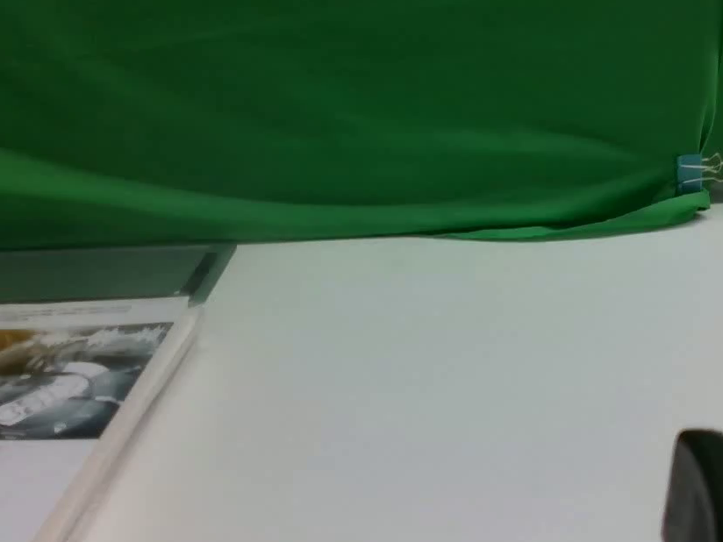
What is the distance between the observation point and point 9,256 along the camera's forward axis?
529 millimetres

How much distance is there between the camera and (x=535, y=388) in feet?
1.16

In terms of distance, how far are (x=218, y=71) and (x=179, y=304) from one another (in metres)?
0.14

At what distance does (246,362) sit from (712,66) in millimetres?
312

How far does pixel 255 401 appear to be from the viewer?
0.37 m

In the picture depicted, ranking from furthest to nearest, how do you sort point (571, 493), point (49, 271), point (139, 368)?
point (49, 271) > point (139, 368) > point (571, 493)

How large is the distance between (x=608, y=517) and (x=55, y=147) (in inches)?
15.61

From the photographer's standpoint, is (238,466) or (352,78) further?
(352,78)

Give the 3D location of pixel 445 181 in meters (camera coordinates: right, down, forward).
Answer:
(0.053, -0.057, 0.505)

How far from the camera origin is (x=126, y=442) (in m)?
0.35

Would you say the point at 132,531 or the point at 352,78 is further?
the point at 352,78

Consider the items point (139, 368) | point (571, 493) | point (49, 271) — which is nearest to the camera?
point (571, 493)

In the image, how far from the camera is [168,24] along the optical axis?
0.46 m

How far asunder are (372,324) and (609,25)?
21.4 cm

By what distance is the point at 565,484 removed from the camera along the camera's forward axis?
295 mm

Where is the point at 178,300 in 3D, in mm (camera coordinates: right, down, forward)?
(-98, 16, 440)

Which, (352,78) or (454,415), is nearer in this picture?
(454,415)

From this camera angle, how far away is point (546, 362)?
370mm

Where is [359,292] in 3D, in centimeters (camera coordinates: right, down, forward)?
(-0.1, 1.2, 45.7)

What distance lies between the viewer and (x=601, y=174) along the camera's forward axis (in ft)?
1.62

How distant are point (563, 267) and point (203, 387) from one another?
0.698ft

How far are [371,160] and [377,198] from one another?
1.08 inches

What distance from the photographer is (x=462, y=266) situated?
0.47 m
